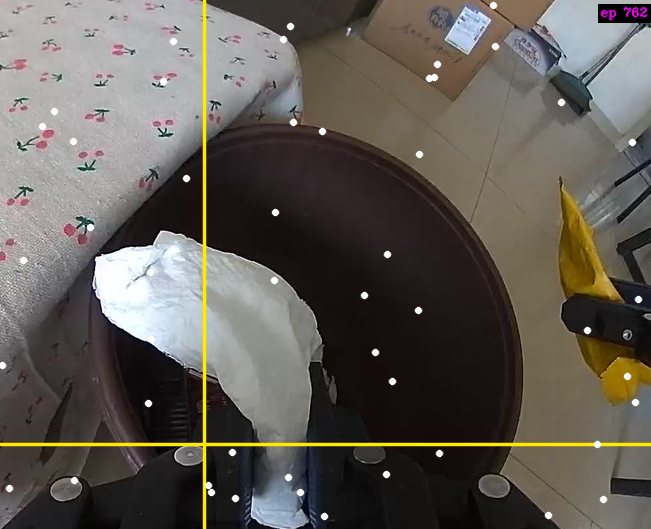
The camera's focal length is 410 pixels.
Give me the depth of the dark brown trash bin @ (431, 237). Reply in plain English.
0.299 m from the camera.
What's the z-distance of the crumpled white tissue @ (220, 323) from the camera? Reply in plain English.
About 0.097 m from the camera.
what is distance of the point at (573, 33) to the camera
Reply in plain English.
1.774 m.
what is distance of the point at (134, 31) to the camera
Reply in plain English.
0.204 m.
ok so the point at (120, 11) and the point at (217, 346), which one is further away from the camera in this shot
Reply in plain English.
The point at (120, 11) is more distant.
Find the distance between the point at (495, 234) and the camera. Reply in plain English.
It's roughly 0.834 m from the lens.
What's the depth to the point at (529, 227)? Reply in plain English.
Its depth is about 0.926 m.
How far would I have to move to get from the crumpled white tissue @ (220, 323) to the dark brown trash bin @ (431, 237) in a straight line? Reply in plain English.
Straight line: 0.231 m.
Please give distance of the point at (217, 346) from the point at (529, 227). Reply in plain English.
That's roughly 0.996 m.
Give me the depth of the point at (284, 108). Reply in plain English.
That's 0.260 m.
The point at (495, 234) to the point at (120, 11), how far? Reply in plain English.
It comes to 0.810 m.
